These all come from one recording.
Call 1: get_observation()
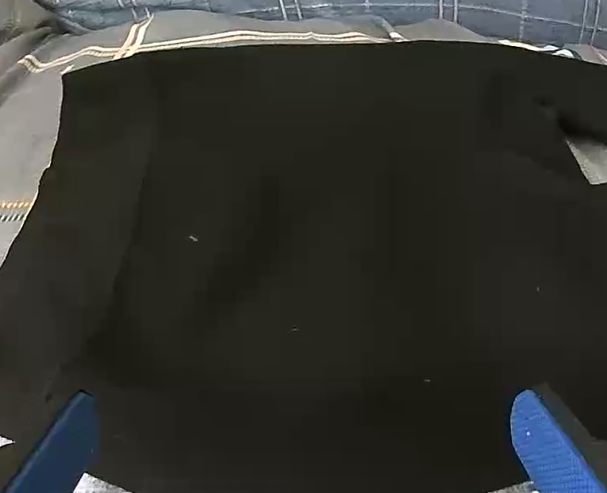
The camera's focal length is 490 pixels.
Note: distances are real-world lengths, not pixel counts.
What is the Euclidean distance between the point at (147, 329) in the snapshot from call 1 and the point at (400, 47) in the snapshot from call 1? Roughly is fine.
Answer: 23 centimetres.
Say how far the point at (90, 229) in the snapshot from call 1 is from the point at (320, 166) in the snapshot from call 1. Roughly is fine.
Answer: 11 centimetres.
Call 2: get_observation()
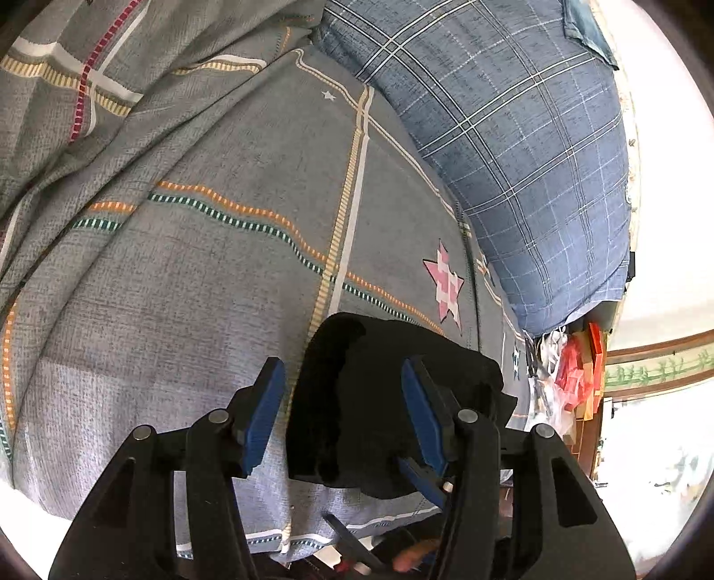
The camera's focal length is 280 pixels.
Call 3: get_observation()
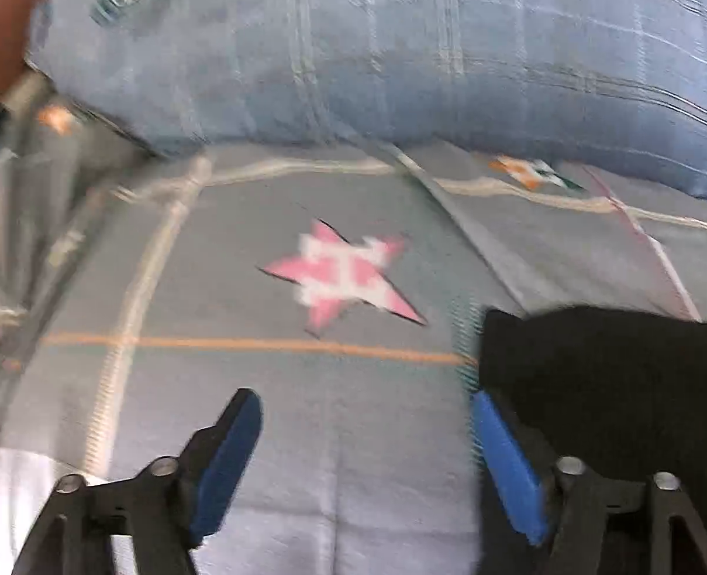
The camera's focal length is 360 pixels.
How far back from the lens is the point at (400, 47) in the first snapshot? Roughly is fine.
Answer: 29 centimetres.
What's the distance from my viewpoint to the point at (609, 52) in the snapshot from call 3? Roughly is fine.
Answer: 26 centimetres.
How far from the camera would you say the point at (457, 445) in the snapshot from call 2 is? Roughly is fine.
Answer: 7 centimetres.
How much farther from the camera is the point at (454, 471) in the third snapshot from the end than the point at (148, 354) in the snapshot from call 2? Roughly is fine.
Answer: 4 centimetres.
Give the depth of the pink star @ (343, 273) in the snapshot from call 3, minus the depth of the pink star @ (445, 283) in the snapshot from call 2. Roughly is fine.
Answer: -6 centimetres.
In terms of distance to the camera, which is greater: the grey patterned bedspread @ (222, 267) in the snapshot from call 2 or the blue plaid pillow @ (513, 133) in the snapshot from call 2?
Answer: The blue plaid pillow.
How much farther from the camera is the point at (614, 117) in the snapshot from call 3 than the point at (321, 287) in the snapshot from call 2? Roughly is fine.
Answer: 13 centimetres.
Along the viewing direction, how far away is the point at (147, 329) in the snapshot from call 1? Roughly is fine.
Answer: 17 centimetres.
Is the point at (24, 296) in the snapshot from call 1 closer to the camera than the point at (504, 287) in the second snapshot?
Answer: Yep.
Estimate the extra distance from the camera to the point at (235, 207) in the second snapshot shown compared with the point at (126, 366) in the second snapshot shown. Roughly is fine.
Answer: 5 centimetres.
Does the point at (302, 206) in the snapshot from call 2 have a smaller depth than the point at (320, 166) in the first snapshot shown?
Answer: Yep.
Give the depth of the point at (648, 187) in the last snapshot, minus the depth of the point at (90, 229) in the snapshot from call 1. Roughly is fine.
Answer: 10 centimetres.
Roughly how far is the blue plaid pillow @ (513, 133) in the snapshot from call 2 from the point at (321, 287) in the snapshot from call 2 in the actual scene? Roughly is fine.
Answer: 40 centimetres.
